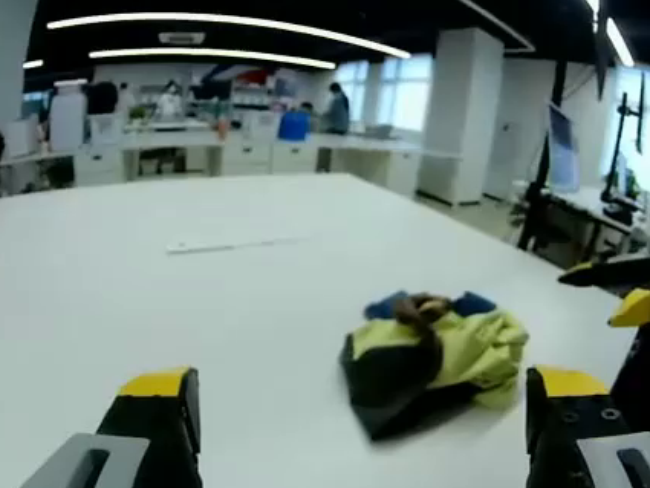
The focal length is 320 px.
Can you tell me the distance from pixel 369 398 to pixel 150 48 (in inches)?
242.22

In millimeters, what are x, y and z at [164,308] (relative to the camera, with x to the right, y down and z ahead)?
(-216, 85, 391)

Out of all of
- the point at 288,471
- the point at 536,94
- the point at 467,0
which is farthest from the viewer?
the point at 536,94

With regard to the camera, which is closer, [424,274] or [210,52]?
[424,274]

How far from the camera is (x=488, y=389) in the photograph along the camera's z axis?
269 millimetres

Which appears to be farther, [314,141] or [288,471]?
[314,141]

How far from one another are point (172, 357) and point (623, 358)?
23.70 inches

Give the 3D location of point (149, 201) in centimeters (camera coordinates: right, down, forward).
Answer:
(-49.7, -11.6, 81.1)

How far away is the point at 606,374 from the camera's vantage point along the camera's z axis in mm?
281

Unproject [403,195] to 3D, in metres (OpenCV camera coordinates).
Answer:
(0.821, -0.519, 3.339)

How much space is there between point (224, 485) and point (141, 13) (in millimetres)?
5004

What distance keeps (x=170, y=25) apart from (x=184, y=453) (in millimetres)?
5775

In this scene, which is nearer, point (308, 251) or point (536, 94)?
point (308, 251)

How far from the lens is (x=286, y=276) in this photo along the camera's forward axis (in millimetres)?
507

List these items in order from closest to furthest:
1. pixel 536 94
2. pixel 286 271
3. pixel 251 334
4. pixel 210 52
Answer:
1. pixel 251 334
2. pixel 286 271
3. pixel 536 94
4. pixel 210 52

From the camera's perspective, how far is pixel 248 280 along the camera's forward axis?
1.586ft

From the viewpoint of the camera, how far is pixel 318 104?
545.1cm

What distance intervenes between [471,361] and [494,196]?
478.0 cm

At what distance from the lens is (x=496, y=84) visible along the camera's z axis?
3690 mm

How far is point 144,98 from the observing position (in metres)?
4.645

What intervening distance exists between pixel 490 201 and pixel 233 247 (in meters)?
4.643

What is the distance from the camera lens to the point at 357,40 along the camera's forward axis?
4.499 metres

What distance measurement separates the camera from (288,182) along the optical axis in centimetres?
111.0
